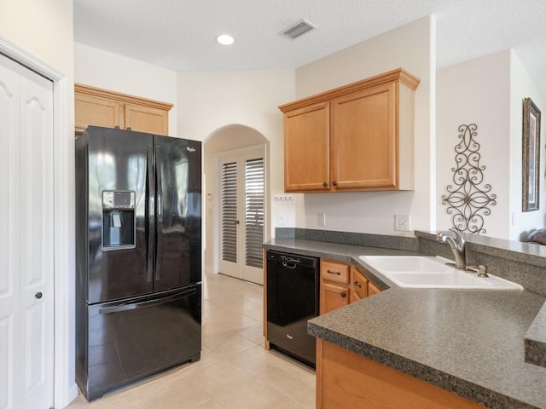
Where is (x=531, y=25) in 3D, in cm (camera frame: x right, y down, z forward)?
(207, -143, 255)

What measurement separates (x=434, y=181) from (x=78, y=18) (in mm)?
3061

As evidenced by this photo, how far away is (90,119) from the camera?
2.63m

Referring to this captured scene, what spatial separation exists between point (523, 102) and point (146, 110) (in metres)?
3.79

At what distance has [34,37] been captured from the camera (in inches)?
72.9

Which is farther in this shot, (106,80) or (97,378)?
(106,80)

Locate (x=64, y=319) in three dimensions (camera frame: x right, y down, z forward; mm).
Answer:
(-1361, 754, 2088)

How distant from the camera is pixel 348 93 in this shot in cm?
258

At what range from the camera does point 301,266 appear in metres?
2.55

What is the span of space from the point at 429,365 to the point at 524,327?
475 mm

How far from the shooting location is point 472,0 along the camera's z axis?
2242 millimetres

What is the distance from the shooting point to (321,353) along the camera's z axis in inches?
43.1

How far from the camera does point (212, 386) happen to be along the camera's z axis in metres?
2.31

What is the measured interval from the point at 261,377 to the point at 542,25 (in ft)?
11.6

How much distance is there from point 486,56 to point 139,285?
145 inches

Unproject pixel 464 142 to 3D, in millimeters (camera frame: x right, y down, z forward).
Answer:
(1934, -625, 3232)

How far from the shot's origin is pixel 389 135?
2363mm

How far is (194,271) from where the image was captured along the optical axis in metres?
2.60

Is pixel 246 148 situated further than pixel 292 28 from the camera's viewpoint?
Yes

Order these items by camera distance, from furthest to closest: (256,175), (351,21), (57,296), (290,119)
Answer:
(256,175) > (290,119) > (351,21) > (57,296)

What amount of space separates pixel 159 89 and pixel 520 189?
12.8 ft

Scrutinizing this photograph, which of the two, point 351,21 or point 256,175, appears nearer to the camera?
point 351,21

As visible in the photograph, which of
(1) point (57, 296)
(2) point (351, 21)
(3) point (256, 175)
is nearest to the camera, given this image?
(1) point (57, 296)
